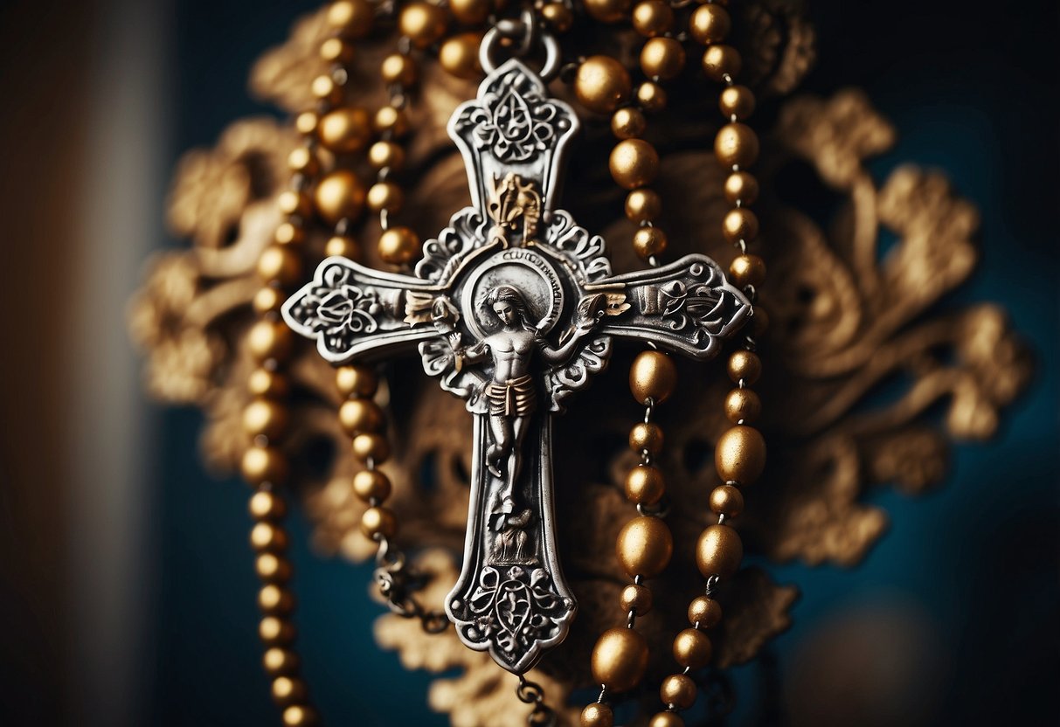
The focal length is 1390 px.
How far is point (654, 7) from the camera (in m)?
0.13
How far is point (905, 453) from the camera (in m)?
0.14
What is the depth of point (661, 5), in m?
0.13
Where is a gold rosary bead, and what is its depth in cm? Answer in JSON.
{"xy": [619, 659], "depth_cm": 12.2}
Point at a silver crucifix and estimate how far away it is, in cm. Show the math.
Location: (511, 342)
Endpoints: (511, 670), (516, 60)
Size in the image = sqrt((516 - 511)^2 + (670 - 60)^2) = 610 px
Physical size ≈ 5.6 cm
Distance from the camera = focal length * physical size / size in the image = 1390 * 5.6 / 610 = 12.8 cm
